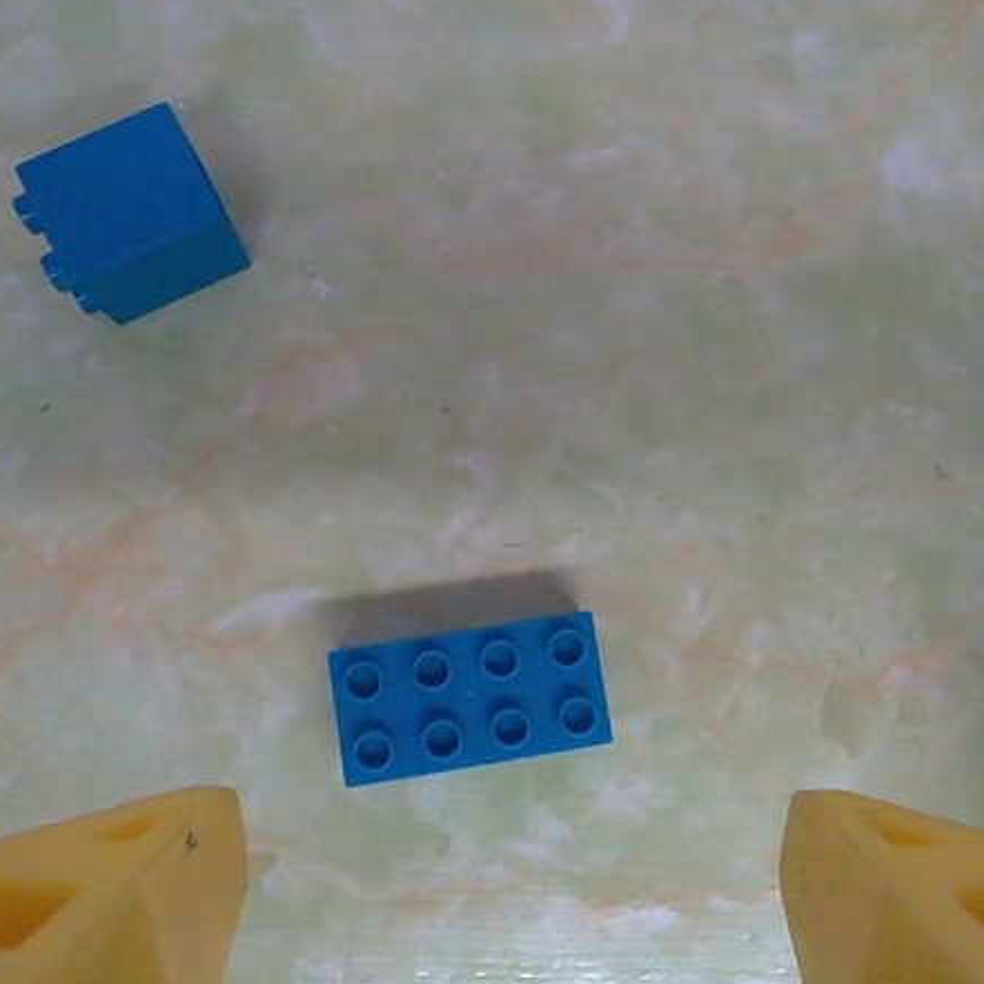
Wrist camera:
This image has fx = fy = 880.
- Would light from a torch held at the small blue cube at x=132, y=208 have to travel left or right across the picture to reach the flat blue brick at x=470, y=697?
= right
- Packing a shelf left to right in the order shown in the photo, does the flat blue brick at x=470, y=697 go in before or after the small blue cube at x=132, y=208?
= after
